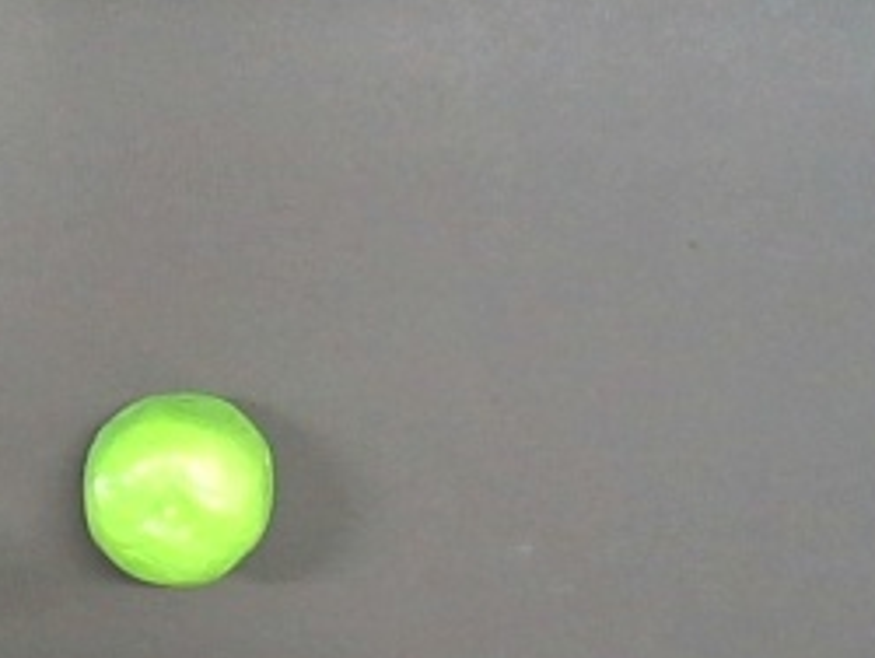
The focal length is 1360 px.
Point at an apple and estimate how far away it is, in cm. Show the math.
Location: (183, 491)
Opposite edges: (178, 393), (178, 586)
Apparent size = 586 - 393 = 193 px
Real size ≈ 7.7 cm
Depth = focal length * real size / apparent size = 1360 * 7.7 / 193 = 54.3 cm
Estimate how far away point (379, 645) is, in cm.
61.1
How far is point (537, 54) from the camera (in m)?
0.558
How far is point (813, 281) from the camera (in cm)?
57.5
